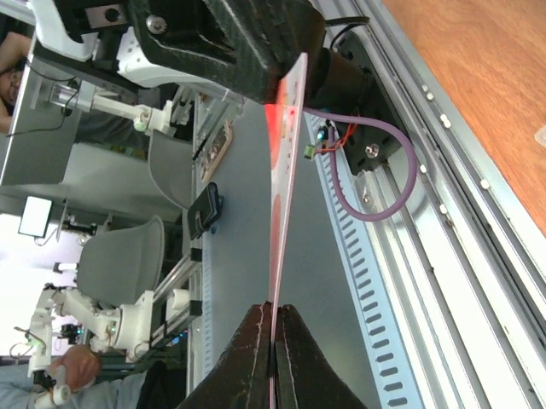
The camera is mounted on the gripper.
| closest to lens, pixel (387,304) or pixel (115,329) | pixel (387,304) |
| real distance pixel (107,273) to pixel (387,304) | 1.455 m |
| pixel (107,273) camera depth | 1.471 m |
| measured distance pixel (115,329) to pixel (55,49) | 0.685 m |
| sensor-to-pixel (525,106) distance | 0.234 m |
